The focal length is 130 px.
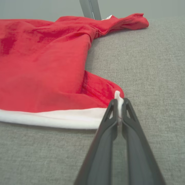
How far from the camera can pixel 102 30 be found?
220 millimetres

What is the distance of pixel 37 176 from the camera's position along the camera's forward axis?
0.103 meters

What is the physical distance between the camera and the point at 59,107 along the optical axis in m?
0.132

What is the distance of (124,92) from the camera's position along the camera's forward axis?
0.128 metres

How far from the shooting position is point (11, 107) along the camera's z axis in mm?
152

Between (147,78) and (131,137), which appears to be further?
(147,78)

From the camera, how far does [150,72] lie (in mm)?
136

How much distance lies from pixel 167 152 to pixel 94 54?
0.154 meters

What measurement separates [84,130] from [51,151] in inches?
1.24

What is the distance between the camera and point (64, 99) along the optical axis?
130 mm

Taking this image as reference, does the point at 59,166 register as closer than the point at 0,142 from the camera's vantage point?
Yes

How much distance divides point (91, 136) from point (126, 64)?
97mm

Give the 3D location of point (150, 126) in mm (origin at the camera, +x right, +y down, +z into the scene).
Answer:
(49, 28, 99)

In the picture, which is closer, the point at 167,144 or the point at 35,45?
the point at 167,144

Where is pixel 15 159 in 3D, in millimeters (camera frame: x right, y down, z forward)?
(-64, 56, 118)

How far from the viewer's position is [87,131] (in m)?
0.113

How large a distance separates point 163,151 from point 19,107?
14.5cm
